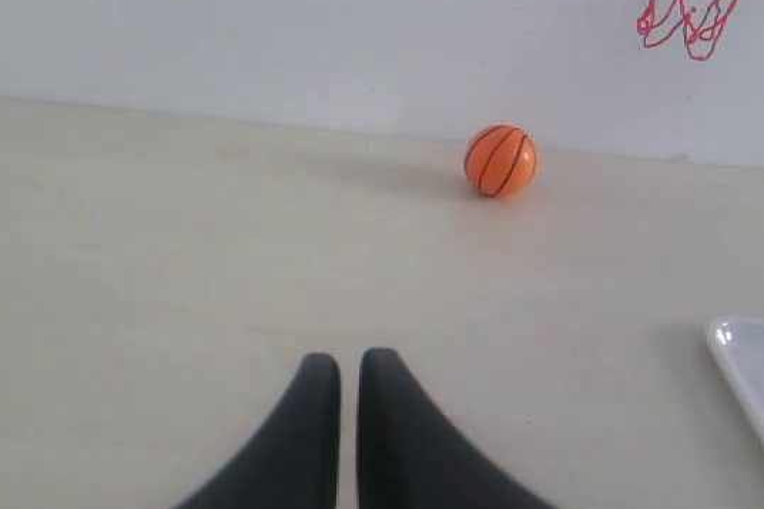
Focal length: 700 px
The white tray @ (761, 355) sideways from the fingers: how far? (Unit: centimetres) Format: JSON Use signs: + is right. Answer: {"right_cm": 25.8}
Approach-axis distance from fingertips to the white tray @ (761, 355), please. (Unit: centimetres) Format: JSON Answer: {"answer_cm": 29.4}
